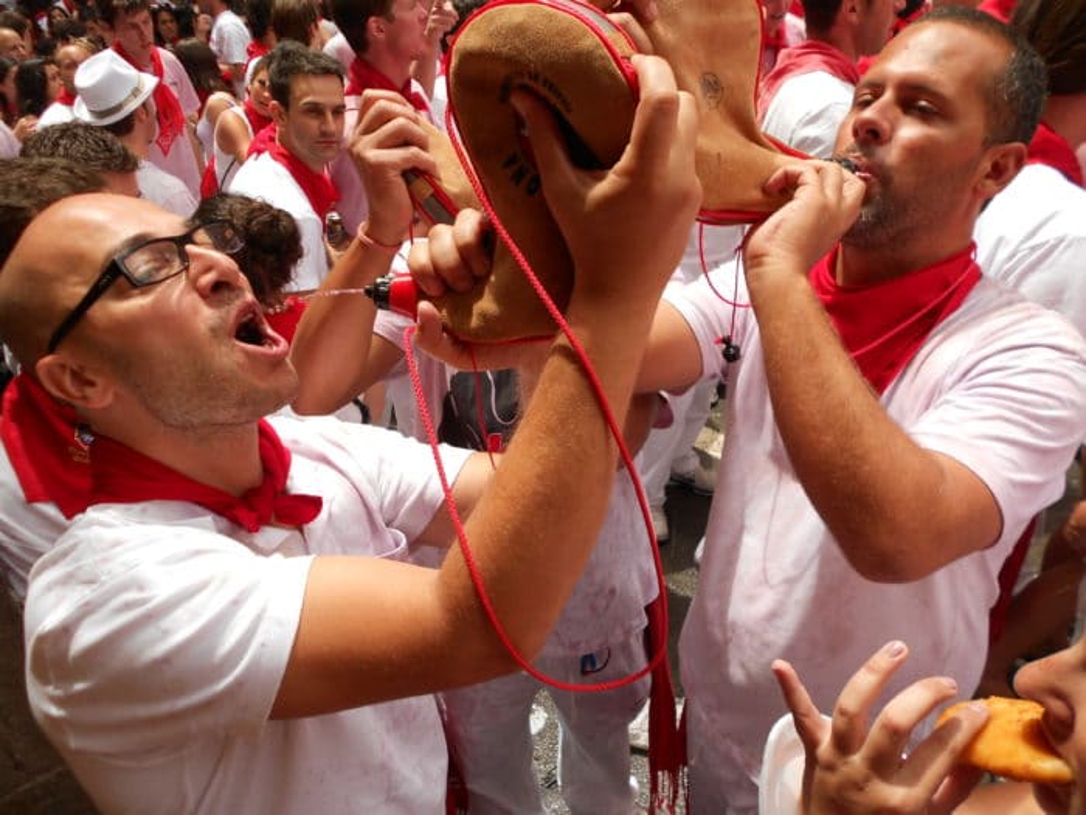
> Work out whether the spot at (725, 168) or the white panama hat located at (109, 89) is the more distant one.
A: the white panama hat located at (109, 89)
B: the spot at (725, 168)
A
> Camera distance of the spot at (1023, 482)?
A: 0.2 m
B: 1.7 m
C: 0.9 m
D: 0.5 m
B
> distance from camera to the spot at (275, 685)?
A: 0.9 m
B: 0.3 m
C: 1.5 m
D: 0.5 m
C
> How much distance separates the camera from the spot at (81, 266)?
A: 3.8 m
B: 2.5 m
C: 5.7 m
D: 1.7 m
D
> Roughly how far is the spot at (275, 685) from the white panama hat located at (109, 89) in the actual scene?
A: 3.1 m
B: 6.4 m
A
> How much is the distance from the spot at (1023, 482) to the spot at (81, 266)?
A: 2.0 m
B: 1.2 m
B
